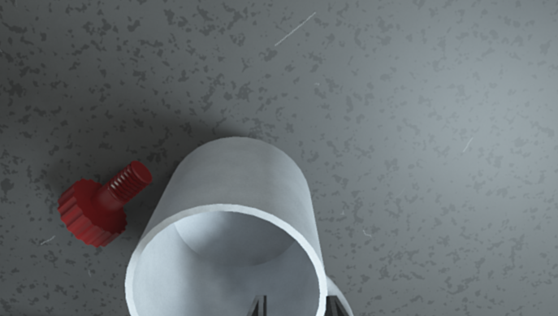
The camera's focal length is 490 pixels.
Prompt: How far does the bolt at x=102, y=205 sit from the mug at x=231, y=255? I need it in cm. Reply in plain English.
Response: The real-world distance between the mug at x=231, y=255 and the bolt at x=102, y=205 is approximately 8.3 cm.

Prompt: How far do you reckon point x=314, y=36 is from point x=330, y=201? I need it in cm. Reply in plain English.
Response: The real-world distance between point x=314, y=36 and point x=330, y=201 is approximately 9.6 cm.

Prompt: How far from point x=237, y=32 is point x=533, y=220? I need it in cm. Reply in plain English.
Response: In the real scene, point x=533, y=220 and point x=237, y=32 are separated by 20.6 cm, point to point.

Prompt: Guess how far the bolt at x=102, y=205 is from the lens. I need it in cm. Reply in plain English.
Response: The bolt at x=102, y=205 has a depth from the camera of 26.2 cm.

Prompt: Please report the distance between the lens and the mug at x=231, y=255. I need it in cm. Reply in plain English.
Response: The mug at x=231, y=255 appears at a camera distance of 29.9 cm.

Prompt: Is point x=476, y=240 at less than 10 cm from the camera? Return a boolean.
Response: False

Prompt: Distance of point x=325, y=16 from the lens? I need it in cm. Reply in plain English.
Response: From where the picture was taken, point x=325, y=16 is about 25.7 cm away.

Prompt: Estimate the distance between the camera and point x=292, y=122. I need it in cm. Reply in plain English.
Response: From the viewpoint of this photo, point x=292, y=122 is 27.6 cm away.

